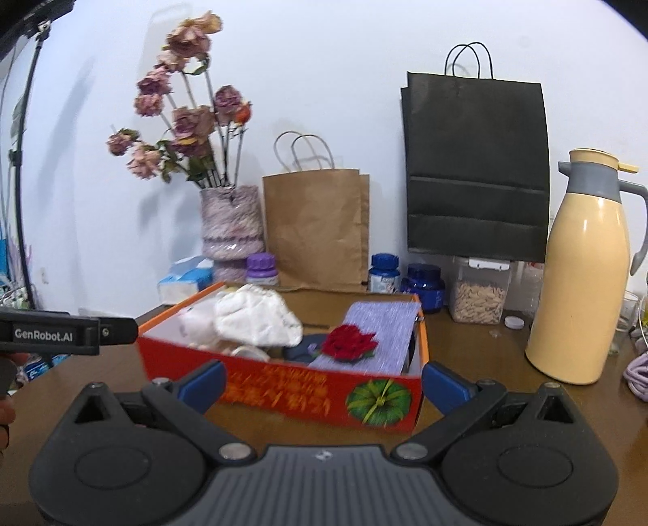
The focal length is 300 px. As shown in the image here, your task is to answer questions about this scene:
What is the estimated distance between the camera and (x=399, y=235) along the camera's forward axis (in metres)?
0.590

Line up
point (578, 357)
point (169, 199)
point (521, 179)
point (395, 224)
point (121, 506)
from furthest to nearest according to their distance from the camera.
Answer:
point (169, 199) → point (395, 224) → point (521, 179) → point (578, 357) → point (121, 506)

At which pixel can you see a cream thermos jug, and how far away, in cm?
[583, 275], 26.5 cm

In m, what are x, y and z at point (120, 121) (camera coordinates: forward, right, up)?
(0.666, -0.643, 0.534)

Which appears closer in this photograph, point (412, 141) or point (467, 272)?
point (412, 141)

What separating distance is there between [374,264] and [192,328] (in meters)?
0.357

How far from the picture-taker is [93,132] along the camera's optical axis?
0.703 meters

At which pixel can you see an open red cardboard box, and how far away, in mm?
(284, 395), 271 mm

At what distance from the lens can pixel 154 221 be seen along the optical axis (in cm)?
73.5

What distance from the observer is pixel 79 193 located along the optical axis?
793 millimetres

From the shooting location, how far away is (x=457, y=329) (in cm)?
47.8

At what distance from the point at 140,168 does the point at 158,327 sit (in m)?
0.324

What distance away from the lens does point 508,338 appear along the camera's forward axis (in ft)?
1.421

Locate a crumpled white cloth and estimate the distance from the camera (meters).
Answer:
(255, 320), 0.347 meters

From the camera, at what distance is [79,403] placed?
6.0cm

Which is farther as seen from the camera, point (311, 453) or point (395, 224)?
point (395, 224)

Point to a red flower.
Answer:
[348, 344]

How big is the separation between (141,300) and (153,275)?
120 millimetres

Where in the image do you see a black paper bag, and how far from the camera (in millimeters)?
(478, 170), 417 millimeters

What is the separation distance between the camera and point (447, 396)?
0.337 feet

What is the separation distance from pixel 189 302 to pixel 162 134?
559mm

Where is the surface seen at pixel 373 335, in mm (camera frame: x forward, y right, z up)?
(331, 53, -48)
